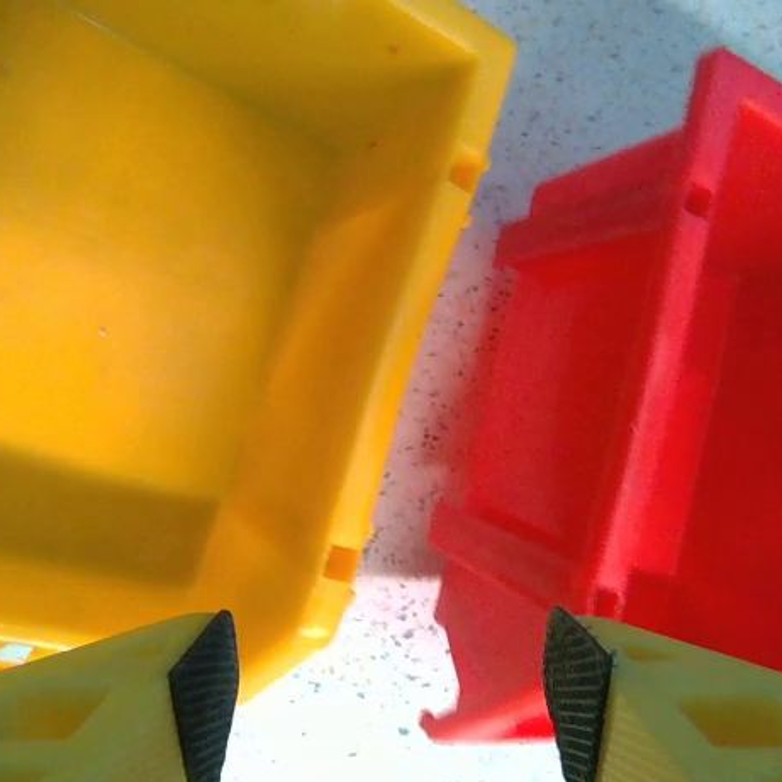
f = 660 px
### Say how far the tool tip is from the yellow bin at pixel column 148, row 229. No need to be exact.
0.14 meters

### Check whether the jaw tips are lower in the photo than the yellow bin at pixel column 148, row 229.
yes

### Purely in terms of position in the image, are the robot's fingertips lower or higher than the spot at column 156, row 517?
lower

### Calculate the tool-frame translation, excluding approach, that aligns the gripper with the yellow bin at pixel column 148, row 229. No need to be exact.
left by 0.07 meters, up by 0.03 meters

